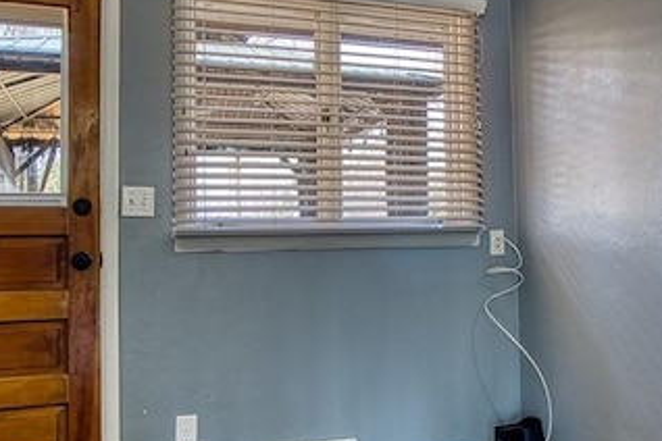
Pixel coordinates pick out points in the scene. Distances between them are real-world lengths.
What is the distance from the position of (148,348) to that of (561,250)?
5.41 feet

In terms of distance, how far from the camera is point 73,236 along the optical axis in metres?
2.71

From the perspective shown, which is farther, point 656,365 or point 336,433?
point 336,433

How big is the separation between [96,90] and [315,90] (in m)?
0.82

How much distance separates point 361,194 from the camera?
9.69ft

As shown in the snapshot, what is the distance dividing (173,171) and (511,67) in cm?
155

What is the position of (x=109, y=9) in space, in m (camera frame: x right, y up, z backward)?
(-0.81, 0.79, -2.76)

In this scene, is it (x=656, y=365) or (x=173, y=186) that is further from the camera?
(x=173, y=186)

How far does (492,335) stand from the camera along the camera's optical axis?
10.2 feet

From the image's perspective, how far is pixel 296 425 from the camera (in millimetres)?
2890

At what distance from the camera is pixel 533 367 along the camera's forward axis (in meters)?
3.03

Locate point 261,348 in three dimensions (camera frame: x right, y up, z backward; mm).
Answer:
(-265, -502, -2869)

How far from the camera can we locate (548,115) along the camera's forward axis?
115 inches

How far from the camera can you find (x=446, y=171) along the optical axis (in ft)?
10.1

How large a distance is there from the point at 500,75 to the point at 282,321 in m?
1.46

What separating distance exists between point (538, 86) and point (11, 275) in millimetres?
2171

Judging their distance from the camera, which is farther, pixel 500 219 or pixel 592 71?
pixel 500 219

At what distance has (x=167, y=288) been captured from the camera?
109 inches

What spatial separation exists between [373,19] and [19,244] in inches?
63.8

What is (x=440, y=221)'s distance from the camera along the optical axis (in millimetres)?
3067

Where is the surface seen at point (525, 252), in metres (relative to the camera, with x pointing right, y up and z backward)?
(0.86, -0.14, -3.09)
